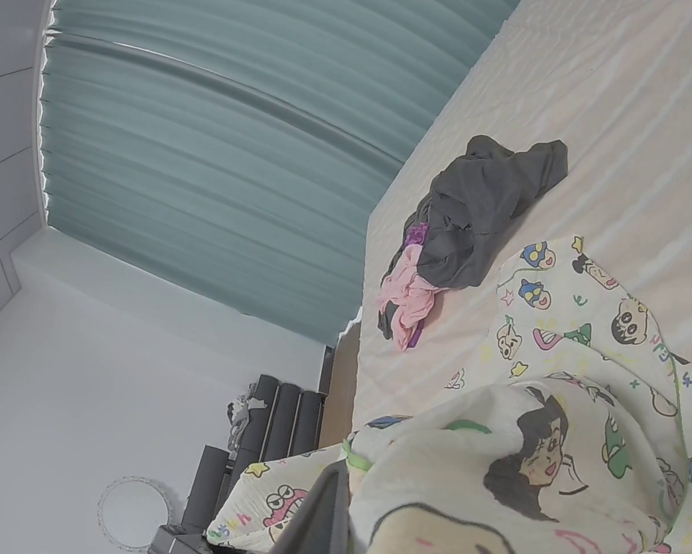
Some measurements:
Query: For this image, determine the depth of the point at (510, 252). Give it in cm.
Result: 43.2 cm
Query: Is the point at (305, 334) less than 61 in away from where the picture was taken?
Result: no
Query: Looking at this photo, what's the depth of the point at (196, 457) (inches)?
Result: 66.9 in
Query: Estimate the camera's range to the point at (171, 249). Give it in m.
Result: 2.040 m
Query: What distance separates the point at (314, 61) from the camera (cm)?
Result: 129.5 cm
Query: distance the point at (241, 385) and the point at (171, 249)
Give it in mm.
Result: 1179 mm
